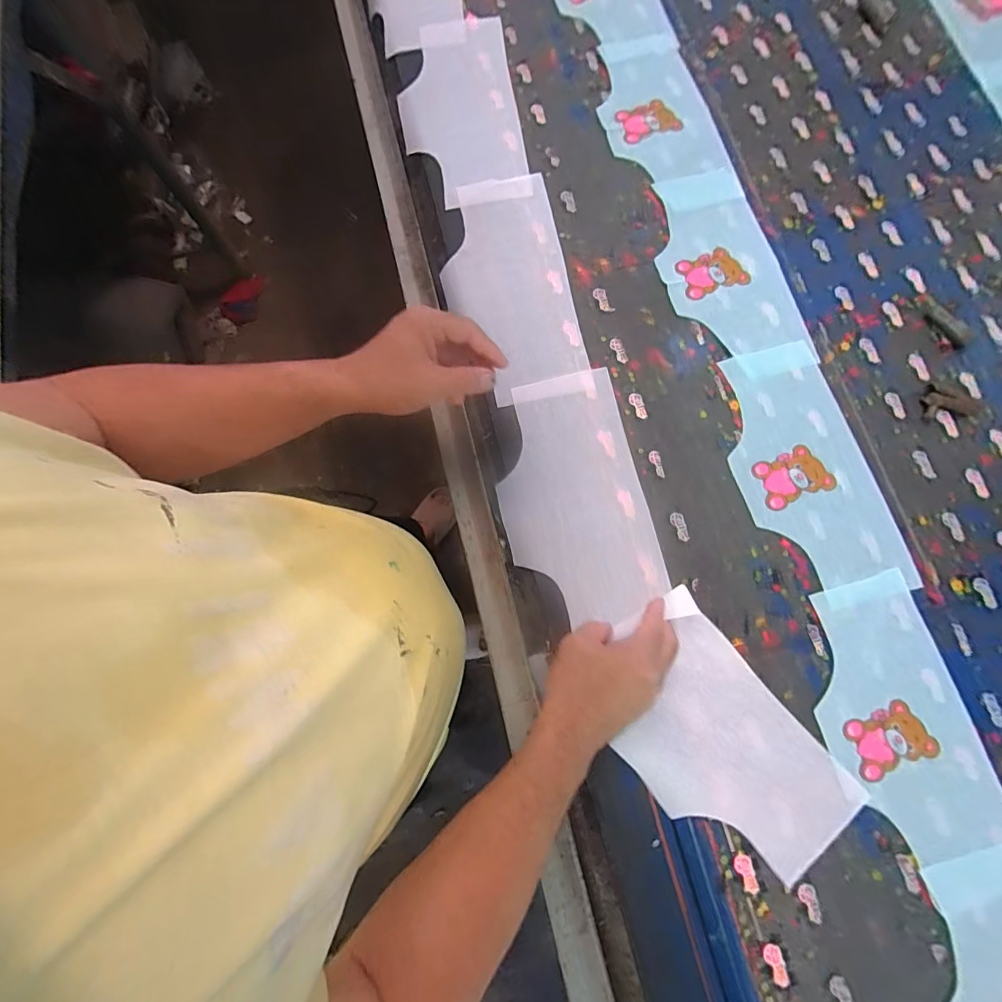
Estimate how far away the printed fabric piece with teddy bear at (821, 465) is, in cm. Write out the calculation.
Opposite edges: (741, 356), (853, 582)
Physical span ≈ 29.6 cm
Span in the image = √((853 − 741)² + (582 − 356)²) = 252 px
Focal length ≈ 460 px
Depth = focal length × physical span ÷ span in the image = 460 × 29.6 ÷ 252 = 54.0 cm
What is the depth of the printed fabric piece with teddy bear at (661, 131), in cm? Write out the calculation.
Opposite edges: (628, 57), (695, 209)
Physical span ≈ 23.4 cm
Span in the image = √((695 − 628)² + (209 − 57)²) = 166 px
Depth = focal length × physical span ÷ span in the image = 460 × 23.4 ÷ 166 = 64.8 cm
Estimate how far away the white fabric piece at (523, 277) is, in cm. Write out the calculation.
Opposite edges: (481, 186), (531, 384)
Physical span ≈ 26.3 cm
Span in the image = √((531 − 481)² + (384 − 186)²) = 204 px
Depth = focal length × physical span ÷ span in the image = 460 × 26.3 ÷ 204 = 59.3 cm
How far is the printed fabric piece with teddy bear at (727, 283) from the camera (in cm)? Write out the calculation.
Opposite edges: (695, 209), (767, 372)
Physical span ≈ 23.0 cm
Span in the image = √((767 − 695)² + (372 − 209)²) = 178 px
Depth = focal length × physical span ÷ span in the image = 460 × 23.0 ÷ 178 = 59.4 cm
